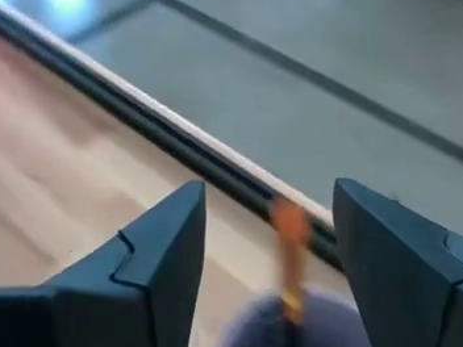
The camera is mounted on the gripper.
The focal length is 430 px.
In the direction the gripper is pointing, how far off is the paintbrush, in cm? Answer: around 4.4 cm
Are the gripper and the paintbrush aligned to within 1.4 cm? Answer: no
